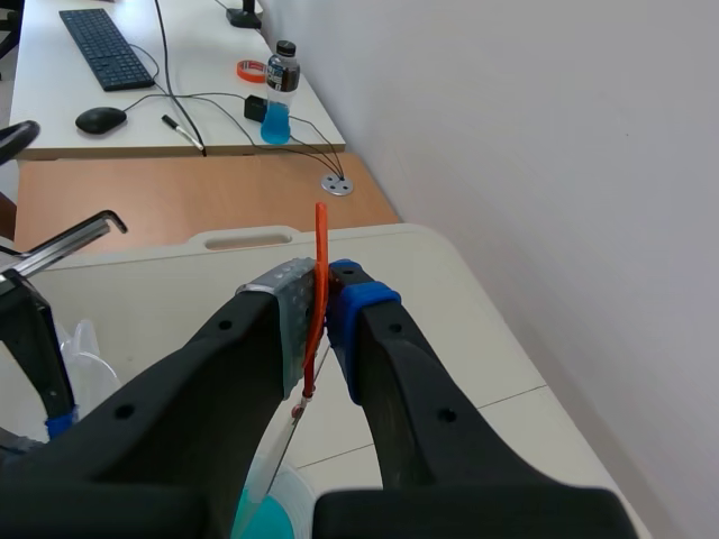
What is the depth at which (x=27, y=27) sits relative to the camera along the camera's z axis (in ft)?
3.489

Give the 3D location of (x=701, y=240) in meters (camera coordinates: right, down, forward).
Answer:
(0.362, -0.028, 0.469)

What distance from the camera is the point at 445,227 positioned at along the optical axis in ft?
2.753

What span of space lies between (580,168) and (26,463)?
635 mm

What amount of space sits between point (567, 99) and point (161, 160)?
2.469 feet

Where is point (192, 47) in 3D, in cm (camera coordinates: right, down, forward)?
(-47.8, -60.4, 119.6)

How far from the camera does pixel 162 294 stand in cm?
44.2

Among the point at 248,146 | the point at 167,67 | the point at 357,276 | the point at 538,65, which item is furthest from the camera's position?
the point at 167,67

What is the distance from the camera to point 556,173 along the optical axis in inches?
23.96

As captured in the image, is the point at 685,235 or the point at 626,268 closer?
the point at 685,235

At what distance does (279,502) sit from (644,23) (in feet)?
1.984

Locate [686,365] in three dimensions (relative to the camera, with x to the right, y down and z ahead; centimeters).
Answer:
(36.9, 11.3, 49.9)

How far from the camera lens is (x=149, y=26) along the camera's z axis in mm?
1210

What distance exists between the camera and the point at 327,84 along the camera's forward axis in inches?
46.18

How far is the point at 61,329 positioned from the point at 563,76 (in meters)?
0.647

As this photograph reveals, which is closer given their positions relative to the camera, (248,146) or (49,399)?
(49,399)

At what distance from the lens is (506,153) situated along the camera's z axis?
682 millimetres

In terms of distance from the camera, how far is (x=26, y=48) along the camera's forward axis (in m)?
1.002

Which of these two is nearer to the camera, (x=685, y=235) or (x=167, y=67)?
(x=685, y=235)

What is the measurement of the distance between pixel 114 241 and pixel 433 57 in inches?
25.27

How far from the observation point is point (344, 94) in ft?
3.609

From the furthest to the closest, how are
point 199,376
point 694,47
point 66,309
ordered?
point 694,47
point 66,309
point 199,376

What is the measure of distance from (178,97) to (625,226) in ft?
3.148
